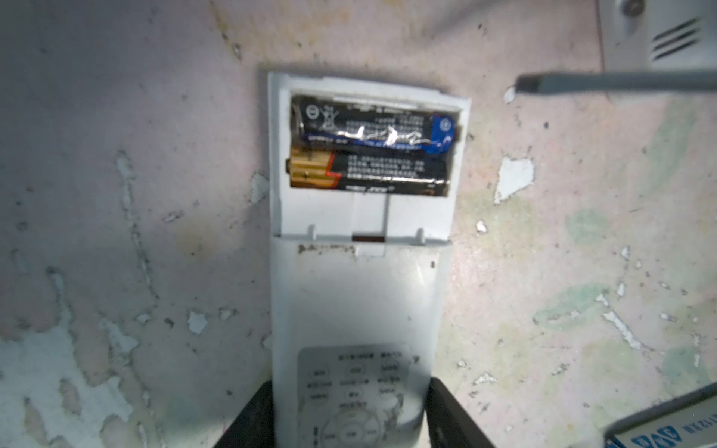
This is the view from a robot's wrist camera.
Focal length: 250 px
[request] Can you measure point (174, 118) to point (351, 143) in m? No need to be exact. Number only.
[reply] 0.05
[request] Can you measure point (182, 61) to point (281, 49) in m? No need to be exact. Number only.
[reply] 0.03
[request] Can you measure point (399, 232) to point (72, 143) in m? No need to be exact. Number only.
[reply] 0.09
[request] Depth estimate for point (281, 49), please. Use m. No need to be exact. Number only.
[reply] 0.07
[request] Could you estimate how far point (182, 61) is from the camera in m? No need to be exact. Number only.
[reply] 0.07
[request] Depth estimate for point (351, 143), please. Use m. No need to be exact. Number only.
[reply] 0.06
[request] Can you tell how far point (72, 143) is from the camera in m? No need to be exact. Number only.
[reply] 0.07
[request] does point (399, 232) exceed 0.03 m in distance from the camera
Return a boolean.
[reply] true
